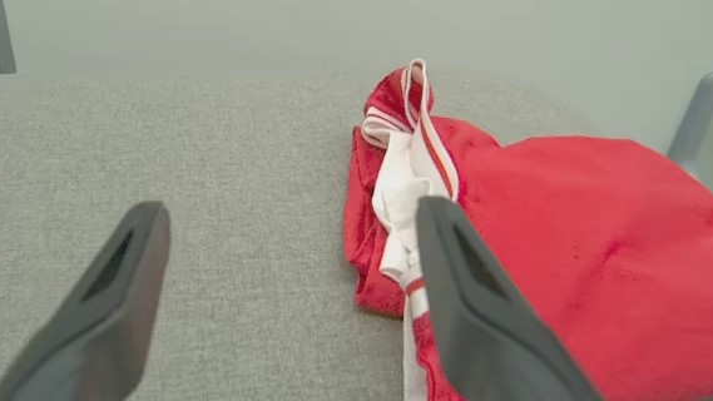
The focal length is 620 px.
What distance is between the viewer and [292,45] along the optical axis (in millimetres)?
768

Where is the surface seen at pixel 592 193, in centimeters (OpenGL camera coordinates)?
(11.3, 0.4, -31.9)

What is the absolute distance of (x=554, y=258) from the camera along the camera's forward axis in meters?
0.274

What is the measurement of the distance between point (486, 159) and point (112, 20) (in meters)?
0.536

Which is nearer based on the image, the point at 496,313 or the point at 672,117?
the point at 496,313

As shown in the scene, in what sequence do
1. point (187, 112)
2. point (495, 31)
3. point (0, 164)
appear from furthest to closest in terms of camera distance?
point (495, 31), point (187, 112), point (0, 164)

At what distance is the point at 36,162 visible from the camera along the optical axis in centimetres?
31.6

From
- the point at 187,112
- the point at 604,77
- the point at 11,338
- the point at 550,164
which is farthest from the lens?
the point at 604,77

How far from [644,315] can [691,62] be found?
0.811 m

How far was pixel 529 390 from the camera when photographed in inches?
3.04

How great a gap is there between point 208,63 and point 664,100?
0.668 metres

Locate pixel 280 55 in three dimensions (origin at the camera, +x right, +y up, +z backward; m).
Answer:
(-0.096, 0.182, -0.771)

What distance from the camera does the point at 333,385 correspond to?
9.29 inches

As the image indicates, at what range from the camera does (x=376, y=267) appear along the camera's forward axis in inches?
10.59

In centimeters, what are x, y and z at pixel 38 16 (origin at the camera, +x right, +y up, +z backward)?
(-36.8, 21.3, -66.9)

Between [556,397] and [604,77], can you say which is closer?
[556,397]

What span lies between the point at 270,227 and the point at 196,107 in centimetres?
13.5

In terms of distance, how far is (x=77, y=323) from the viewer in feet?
0.253

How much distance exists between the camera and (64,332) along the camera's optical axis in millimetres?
76

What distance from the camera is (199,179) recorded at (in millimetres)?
323

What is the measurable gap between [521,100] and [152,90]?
278 millimetres

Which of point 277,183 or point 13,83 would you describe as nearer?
point 277,183

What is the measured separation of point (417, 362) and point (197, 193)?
0.491 ft
